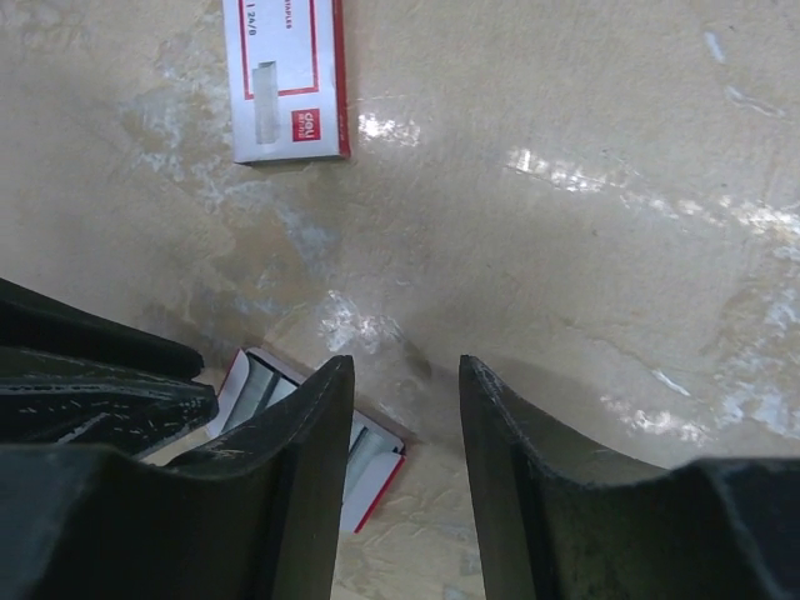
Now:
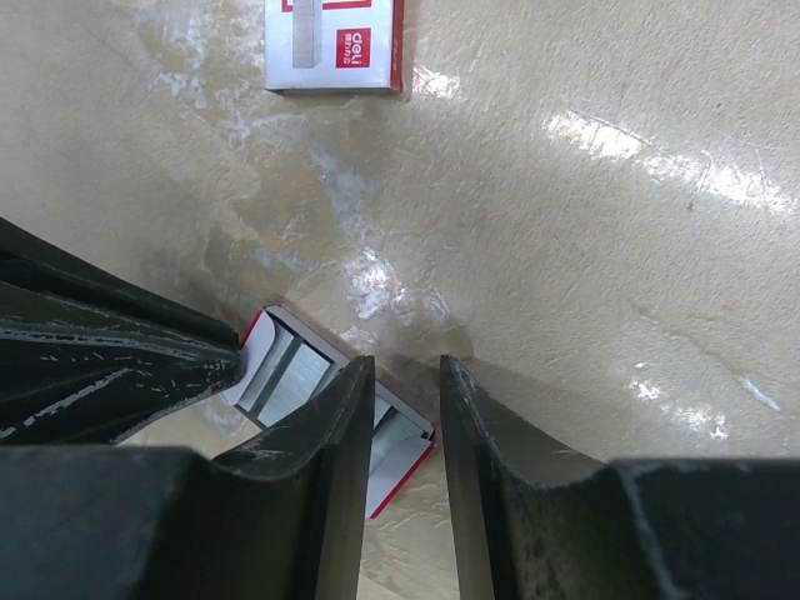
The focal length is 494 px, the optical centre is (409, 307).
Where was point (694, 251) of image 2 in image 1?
[602, 269]
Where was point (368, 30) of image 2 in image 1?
[317, 110]
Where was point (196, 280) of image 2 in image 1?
[183, 331]
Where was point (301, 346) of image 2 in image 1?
[280, 381]
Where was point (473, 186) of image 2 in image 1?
[416, 230]
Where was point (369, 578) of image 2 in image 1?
[358, 593]
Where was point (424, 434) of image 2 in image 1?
[395, 449]
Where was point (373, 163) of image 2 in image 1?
[331, 217]
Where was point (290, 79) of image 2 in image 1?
[255, 153]
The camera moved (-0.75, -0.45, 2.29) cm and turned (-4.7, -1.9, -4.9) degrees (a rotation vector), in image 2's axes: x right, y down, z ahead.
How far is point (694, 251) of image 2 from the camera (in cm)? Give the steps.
In image 1: (602, 269)
Lens distortion: small
With the camera's turn undone = (602, 269) rotated by (4.7, 1.9, 4.9) degrees = (627, 245)
Parallax in x = 627 - 694 = -67 px
Pixels from centre = 627 - 409 = 218 px
Depth = (focal length · move right - pixels from centre · move ahead) / parallax = (494 · (-0.75) - 218 · 2.29) / (-67) = (-370.5 - 499.22) / (-67) = -869.72 / (-67) = 13.0 cm
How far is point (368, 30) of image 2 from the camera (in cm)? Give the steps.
In image 1: (317, 110)
Lens distortion: small
With the camera's turn undone = (317, 110) rotated by (4.7, 1.9, 4.9) degrees = (350, 56)
Parallax in y = 56 - 30 = 26 px
Pixels from centre = 56 - 307 = -251 px
Depth = (focal length · move down - pixels from centre · move ahead) / parallax = (494 · (-0.45) - (-251) · 2.29) / 26 = (-222.3 - (-574.79)) / 26 = 352.49 / 26 = 13.6 cm
